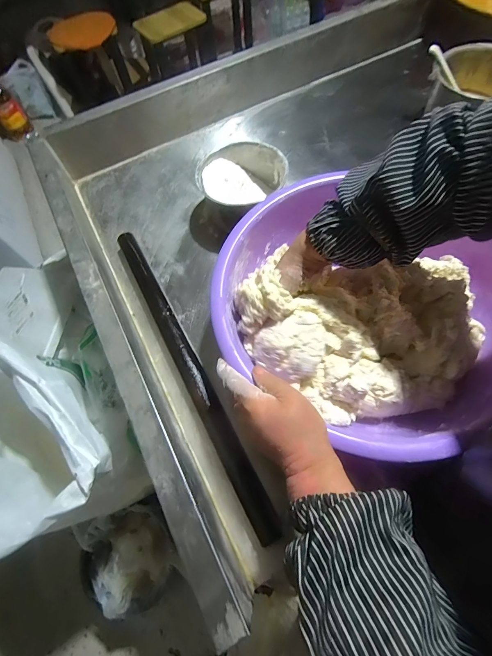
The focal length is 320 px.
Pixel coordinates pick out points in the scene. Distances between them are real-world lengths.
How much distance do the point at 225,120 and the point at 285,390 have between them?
2.173 feet

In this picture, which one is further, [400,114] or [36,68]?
[36,68]

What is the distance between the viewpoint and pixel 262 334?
377 mm

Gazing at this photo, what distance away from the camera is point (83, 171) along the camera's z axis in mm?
656

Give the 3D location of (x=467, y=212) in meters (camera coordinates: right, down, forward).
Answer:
(0.184, -0.096, 0.266)

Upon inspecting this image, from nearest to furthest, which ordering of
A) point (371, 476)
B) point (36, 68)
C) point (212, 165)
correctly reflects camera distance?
point (371, 476)
point (212, 165)
point (36, 68)

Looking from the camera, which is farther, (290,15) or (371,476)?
(290,15)

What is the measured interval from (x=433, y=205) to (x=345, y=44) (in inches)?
27.11

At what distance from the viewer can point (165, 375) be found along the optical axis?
47.9cm

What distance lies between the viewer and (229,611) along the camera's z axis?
0.276 metres

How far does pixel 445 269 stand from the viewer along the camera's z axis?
42.4 cm

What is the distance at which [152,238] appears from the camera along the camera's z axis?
0.584 m

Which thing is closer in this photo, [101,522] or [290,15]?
[101,522]

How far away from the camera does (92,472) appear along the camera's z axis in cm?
44.5

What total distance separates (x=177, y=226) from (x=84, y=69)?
5.851ft

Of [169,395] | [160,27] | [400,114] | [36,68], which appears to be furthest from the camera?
[36,68]

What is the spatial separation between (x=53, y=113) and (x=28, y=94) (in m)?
0.136

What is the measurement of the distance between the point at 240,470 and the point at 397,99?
81.4 centimetres

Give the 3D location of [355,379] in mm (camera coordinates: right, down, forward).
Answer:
(122, 57, 356)

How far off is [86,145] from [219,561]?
758 mm

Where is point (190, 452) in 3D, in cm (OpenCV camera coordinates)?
(-7.3, 16.2, 41.9)

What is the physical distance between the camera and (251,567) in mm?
370

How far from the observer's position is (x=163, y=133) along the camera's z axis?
2.242ft
